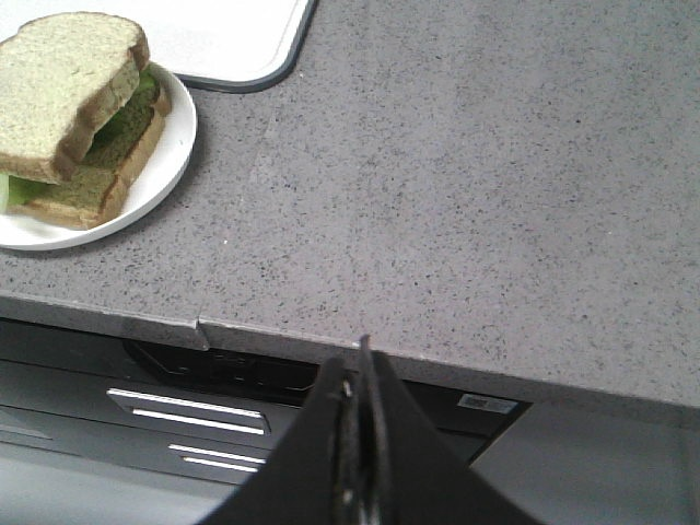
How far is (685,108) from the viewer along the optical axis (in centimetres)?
43.0

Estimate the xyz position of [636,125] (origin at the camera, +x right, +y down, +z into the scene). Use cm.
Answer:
(22.3, -9.6, 41.9)

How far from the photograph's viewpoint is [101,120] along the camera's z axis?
33.1 centimetres

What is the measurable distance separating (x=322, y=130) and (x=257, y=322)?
0.540ft

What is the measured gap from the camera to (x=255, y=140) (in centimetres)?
40.4

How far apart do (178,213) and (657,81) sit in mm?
396

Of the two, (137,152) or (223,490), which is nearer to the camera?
(137,152)

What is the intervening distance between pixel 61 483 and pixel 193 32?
923 mm

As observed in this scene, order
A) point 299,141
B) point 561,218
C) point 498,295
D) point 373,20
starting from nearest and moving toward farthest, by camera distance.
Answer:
point 498,295
point 561,218
point 299,141
point 373,20

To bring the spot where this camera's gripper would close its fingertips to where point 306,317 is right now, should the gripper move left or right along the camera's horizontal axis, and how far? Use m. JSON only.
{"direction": "left", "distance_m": 0.027}

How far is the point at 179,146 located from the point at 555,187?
0.27 meters

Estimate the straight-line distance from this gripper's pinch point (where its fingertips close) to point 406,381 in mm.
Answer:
233

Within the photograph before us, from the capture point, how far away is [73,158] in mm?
310

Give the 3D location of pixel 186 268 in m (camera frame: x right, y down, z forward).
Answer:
(-0.101, 0.012, 0.341)

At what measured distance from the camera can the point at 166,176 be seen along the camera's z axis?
0.37 metres

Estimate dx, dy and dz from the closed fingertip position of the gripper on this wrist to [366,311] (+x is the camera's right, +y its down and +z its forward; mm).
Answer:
(9, 5, 210)

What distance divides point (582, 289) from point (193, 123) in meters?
0.28

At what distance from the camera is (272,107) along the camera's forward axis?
423 mm

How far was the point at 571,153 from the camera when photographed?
40.2 centimetres

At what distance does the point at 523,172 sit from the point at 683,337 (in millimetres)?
147

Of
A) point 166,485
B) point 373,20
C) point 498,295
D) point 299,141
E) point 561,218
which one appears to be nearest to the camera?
point 498,295

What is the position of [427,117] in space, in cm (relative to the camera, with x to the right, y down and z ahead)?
(6.3, -10.3, 42.0)

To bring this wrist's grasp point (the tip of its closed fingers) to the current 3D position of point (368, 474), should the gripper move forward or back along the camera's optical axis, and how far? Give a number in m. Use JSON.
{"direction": "back", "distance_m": 0.020}

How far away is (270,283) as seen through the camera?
13.22 inches

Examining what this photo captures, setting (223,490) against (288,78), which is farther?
(223,490)

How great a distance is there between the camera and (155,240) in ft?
1.16

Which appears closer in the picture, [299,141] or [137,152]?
[137,152]
